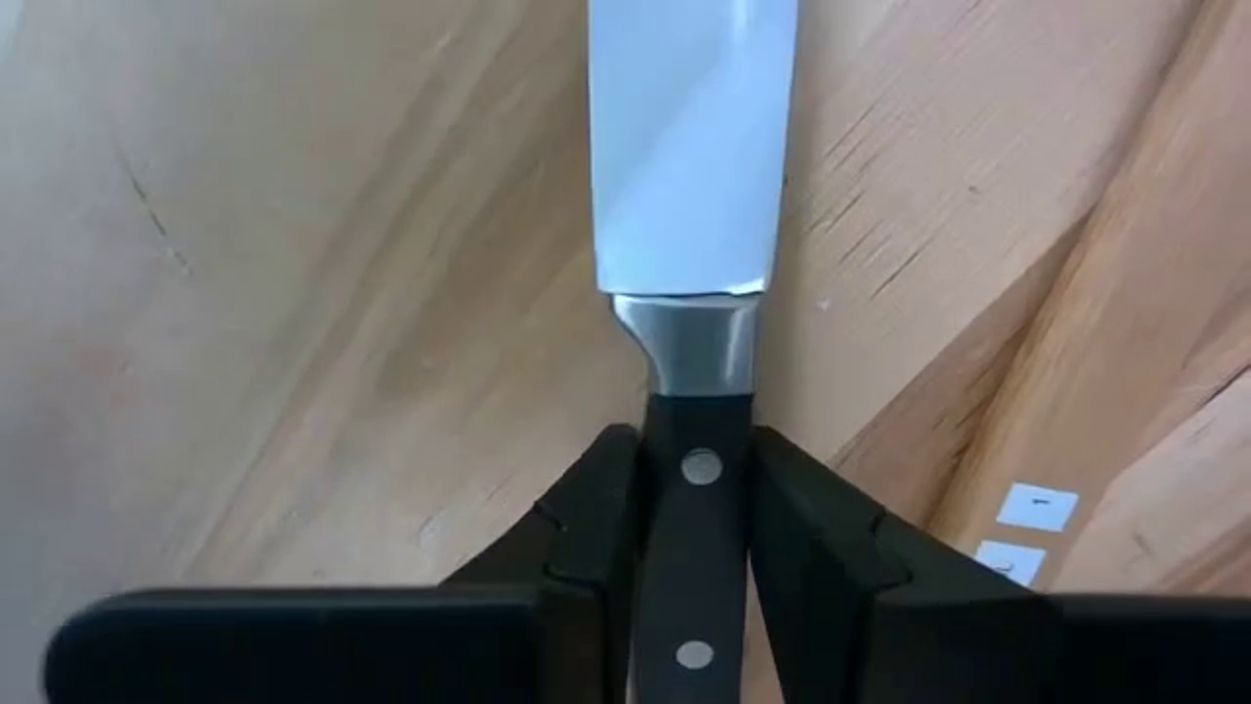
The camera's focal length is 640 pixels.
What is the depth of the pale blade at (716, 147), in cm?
8.0
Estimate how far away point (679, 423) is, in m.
0.091
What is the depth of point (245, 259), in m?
0.092
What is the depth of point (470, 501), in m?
0.109
